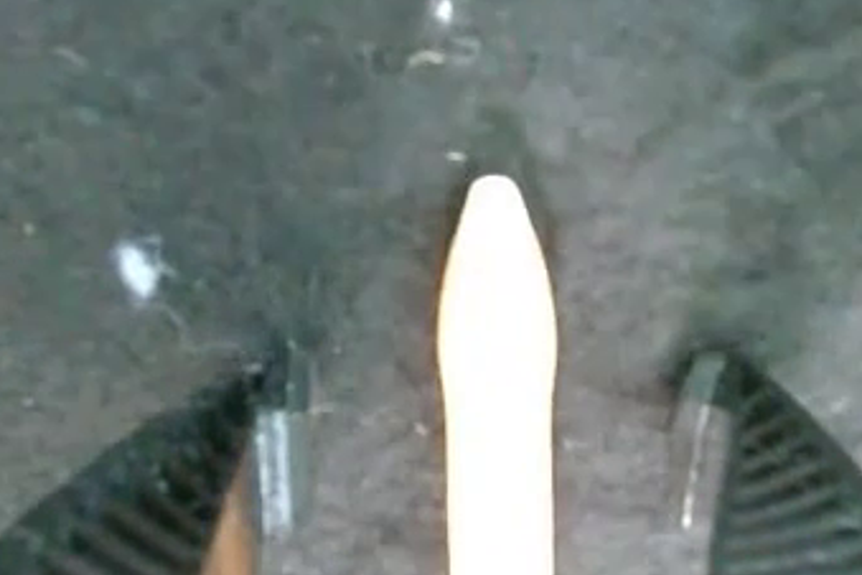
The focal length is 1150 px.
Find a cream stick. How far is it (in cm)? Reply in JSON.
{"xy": [497, 566], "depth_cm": 14.5}
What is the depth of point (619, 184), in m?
0.124
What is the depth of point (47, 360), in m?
0.142
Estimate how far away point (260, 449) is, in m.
0.122
